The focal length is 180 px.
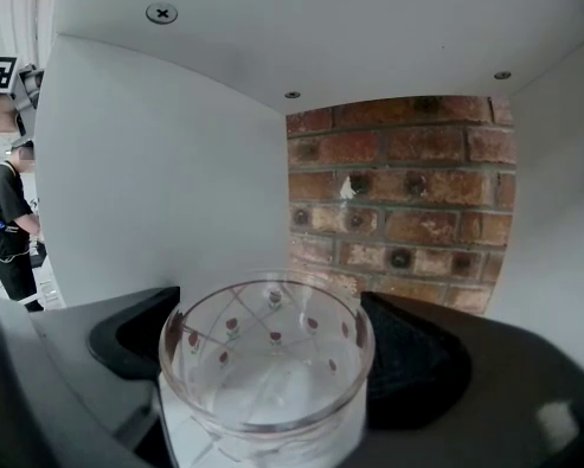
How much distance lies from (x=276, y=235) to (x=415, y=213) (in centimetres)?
21.3

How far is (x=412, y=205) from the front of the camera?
0.823 feet

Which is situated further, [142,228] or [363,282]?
[363,282]

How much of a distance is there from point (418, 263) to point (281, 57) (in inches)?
12.83

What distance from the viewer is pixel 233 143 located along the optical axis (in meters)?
0.134

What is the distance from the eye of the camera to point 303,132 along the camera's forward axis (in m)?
0.287

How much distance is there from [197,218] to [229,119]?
0.282 ft

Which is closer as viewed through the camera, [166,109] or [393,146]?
[166,109]

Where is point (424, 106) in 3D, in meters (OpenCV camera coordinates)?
(0.201, -0.175, 0.195)

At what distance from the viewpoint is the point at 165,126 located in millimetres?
80

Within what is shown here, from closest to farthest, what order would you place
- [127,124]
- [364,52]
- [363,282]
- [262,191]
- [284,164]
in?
[127,124] < [364,52] < [262,191] < [284,164] < [363,282]

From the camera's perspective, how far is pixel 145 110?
66 mm

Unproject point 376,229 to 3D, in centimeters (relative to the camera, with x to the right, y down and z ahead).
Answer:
(13.8, -0.5, 28.7)

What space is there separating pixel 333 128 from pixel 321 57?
7.60 inches

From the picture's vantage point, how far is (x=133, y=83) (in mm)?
54

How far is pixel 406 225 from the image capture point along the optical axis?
0.864 feet

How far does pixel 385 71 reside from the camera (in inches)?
3.98
